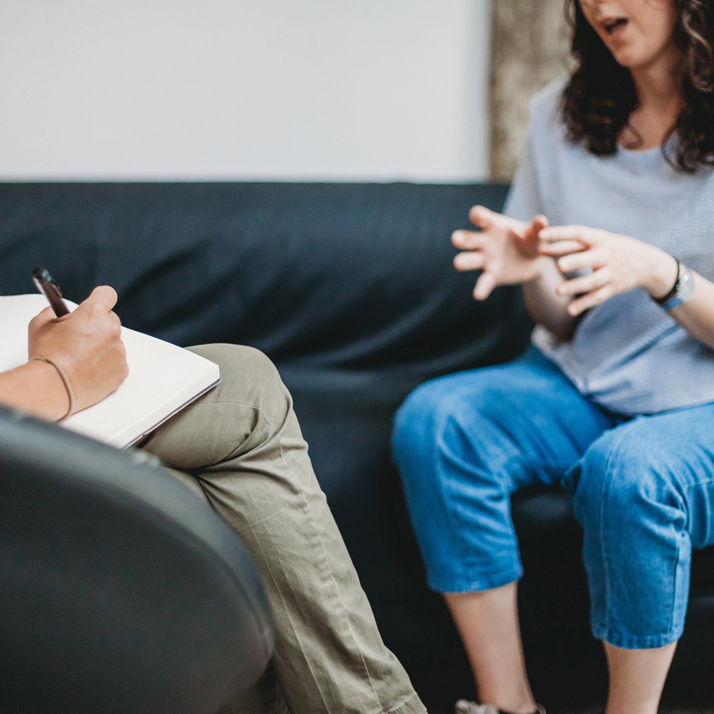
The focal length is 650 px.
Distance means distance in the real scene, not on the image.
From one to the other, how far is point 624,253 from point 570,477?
0.30 m

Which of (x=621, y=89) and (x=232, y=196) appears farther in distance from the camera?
(x=232, y=196)

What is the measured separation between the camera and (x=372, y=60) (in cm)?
162

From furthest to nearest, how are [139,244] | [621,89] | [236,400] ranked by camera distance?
[139,244] → [621,89] → [236,400]

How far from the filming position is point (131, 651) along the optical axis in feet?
1.52

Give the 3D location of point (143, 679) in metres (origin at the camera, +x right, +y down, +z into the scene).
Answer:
(-0.15, 0.23, 0.47)

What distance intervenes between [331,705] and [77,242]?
96cm

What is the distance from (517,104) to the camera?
1624 mm

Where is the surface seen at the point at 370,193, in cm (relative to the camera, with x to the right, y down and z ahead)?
(3, -34, 135)

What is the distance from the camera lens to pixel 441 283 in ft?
4.27

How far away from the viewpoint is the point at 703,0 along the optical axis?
0.88m

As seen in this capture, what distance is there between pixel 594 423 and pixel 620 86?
0.54m

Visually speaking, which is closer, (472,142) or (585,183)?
(585,183)

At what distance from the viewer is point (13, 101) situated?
1.43 meters

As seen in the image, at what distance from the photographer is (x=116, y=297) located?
666mm

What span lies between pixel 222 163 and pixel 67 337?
3.64 ft

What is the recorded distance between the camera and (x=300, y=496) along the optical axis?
0.68 meters

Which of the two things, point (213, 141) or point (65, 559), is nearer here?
point (65, 559)

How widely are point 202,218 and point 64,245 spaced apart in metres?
0.26

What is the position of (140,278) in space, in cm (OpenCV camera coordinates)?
(-41, -15, 124)

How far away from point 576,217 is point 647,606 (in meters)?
0.59

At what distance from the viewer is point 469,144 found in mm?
1749

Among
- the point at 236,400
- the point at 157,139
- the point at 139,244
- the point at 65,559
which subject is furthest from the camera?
the point at 157,139
